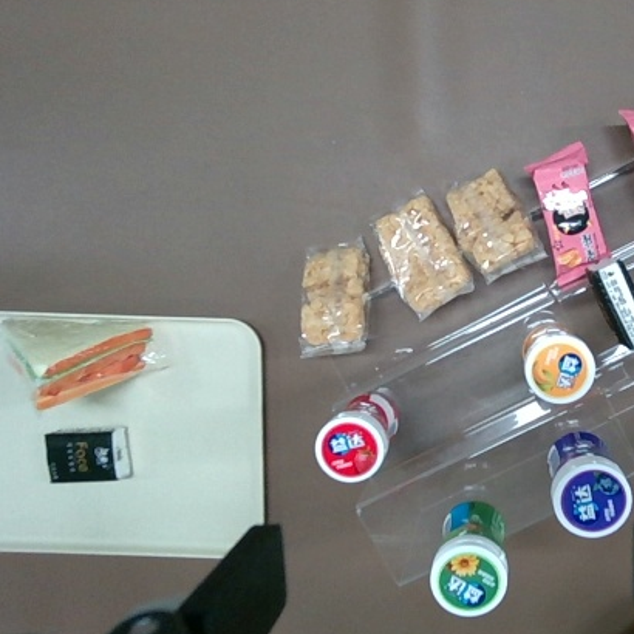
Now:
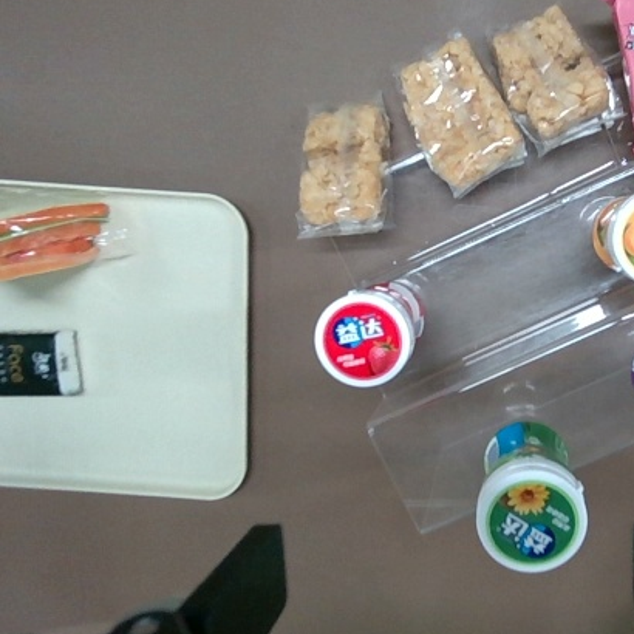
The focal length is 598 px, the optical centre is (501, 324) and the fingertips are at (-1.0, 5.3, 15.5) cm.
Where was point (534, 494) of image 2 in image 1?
[468, 562]
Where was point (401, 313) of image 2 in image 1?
[377, 427]
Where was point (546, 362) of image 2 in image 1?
[486, 457]
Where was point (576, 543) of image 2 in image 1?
[499, 596]
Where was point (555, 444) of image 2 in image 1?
[493, 519]
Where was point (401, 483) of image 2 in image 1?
[382, 547]
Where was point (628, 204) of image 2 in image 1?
[535, 347]
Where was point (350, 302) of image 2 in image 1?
[339, 422]
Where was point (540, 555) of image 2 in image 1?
[475, 604]
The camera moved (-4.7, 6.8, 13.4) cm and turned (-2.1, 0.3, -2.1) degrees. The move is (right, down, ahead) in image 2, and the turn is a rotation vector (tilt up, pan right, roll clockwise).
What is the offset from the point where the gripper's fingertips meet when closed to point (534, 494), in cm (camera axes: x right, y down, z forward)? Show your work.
Match in image 1: (468, 562)
Lens distortion: small
With the camera's turn undone = (468, 562) rotated by (2.1, -0.3, 2.1) degrees = (457, 536)
Shift in x = 457 - 534 = -77 px
Pixels from centre = 457 - 501 = -44 px
Depth = (focal length × move right - pixels from centre × move ahead) / shift = (598 × (-4.7) - (-44) × 13.4) / (-77) = (-2810.6 - (-589.6)) / (-77) = -2221 / (-77) = 28.8 cm
Right of the camera = (x - centre x) × depth / focal length = (534 - 501) × 28.8 / 598 = 1.6 cm
Down from the camera = (y - centre y) × depth / focal length = (494 - 324) × 28.8 / 598 = 8.2 cm
Offset = (right, down, depth) - fingertips = (1.6, 8.2, 28.8) - (-1.0, 5.3, 15.5) = (2.6, 2.9, 13.3) cm
Between the fingers? no
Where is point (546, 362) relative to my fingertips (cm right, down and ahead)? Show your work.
Match in image 1: (486, 457)
Lens distortion: small
With the camera's turn undone = (486, 457) rotated by (2.1, -0.3, 2.1) degrees = (479, 434)
Shift in y = 434 - 362 = 72 px
Pixels from centre = 434 - 324 = 110 px
Depth = (focal length × move down - pixels from centre × move ahead) / shift = (598 × 6.8 - 110 × 13.4) / 72 = (4066.4 - 1474) / 72 = 2592.4 / 72 = 36.0 cm
Right of the camera = (x - centre x) × depth / focal length = (546 - 501) × 36.0 / 598 = 2.7 cm
Down from the camera = (y - centre y) × depth / focal length = (362 - 324) × 36.0 / 598 = 2.3 cm
Offset = (right, down, depth) - fingertips = (2.7, 2.3, 36.0) - (-1.0, 5.3, 15.5) = (3.7, -3.0, 20.5) cm
Between the fingers? no
